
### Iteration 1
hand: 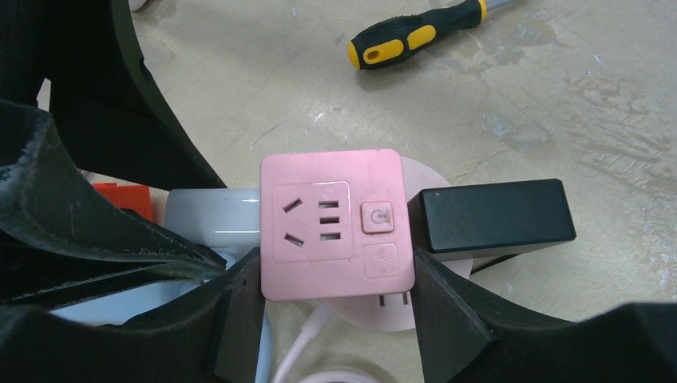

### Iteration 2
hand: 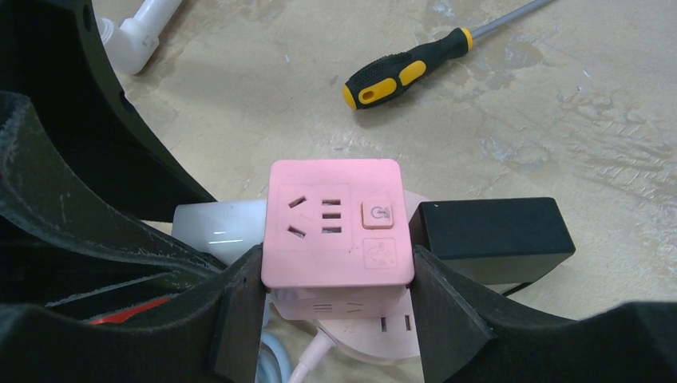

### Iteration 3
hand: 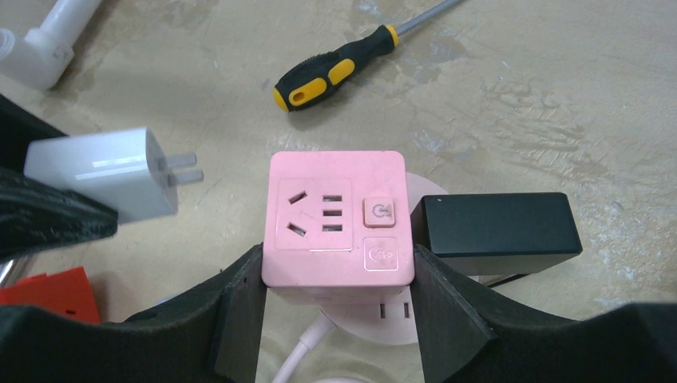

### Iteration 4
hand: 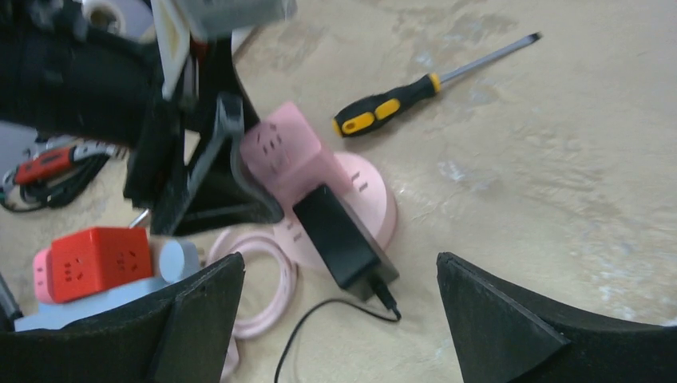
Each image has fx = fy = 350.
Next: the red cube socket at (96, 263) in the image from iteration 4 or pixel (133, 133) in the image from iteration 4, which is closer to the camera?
Pixel (133, 133) in the image from iteration 4.
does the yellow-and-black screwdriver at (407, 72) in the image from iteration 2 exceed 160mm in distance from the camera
Yes.
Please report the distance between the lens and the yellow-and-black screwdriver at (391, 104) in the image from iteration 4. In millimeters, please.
~308mm.
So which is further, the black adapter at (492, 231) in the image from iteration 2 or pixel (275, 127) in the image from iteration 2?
Pixel (275, 127) in the image from iteration 2.
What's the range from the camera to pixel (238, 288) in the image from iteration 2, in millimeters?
~102mm.
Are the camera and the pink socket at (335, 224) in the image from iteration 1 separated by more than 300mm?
No.
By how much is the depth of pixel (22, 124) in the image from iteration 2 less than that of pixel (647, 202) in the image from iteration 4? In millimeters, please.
155mm.
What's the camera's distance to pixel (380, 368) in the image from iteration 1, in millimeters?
~213mm.
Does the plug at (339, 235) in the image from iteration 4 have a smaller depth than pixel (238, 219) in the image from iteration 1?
No.
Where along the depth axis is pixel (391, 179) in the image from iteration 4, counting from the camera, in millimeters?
~303mm.
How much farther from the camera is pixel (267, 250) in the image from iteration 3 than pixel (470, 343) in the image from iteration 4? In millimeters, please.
27mm.
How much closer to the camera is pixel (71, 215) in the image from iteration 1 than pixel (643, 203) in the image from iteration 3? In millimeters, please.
131mm.
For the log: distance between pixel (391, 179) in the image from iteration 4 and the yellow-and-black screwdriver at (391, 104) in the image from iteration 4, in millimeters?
~67mm.
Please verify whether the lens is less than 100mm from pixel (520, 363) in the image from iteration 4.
Yes.
